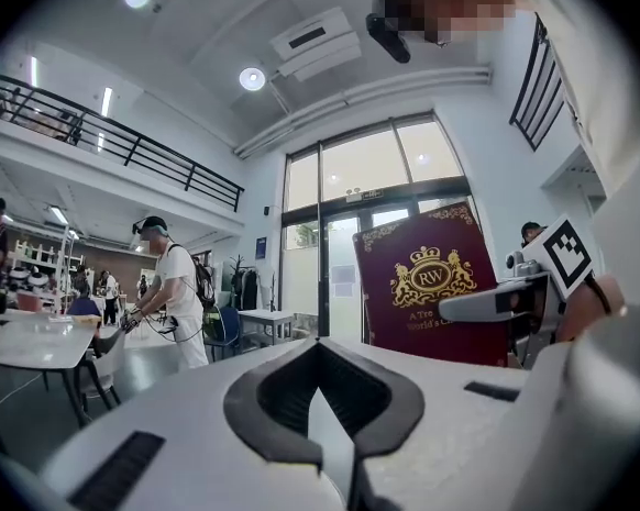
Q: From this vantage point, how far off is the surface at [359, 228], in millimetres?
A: 2825 mm.
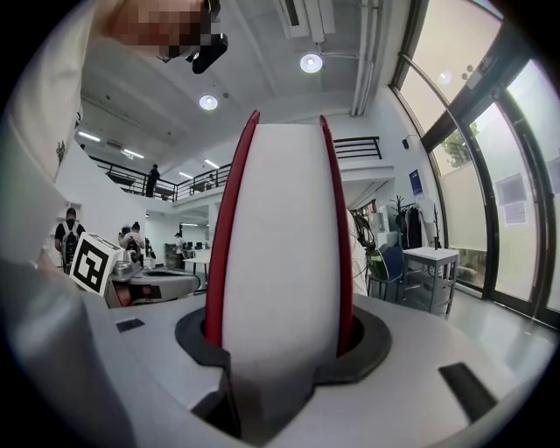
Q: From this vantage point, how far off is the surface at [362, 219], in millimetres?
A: 1244 mm.
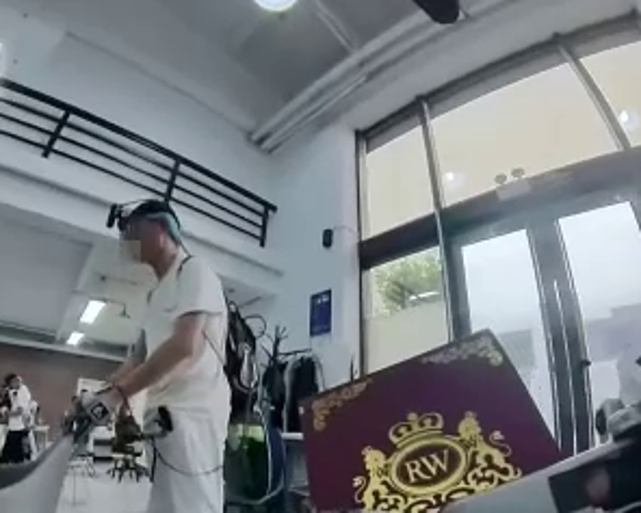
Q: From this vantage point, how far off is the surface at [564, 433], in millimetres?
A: 1668 mm.
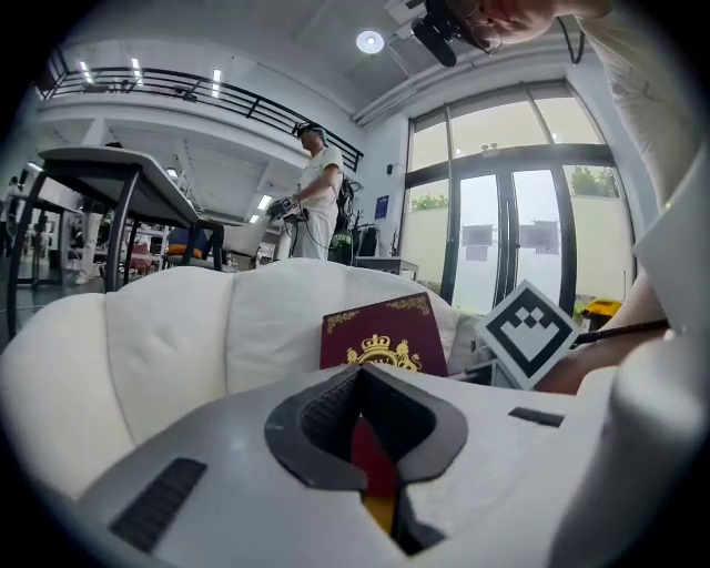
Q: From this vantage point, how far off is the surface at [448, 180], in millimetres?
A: 2332 mm.
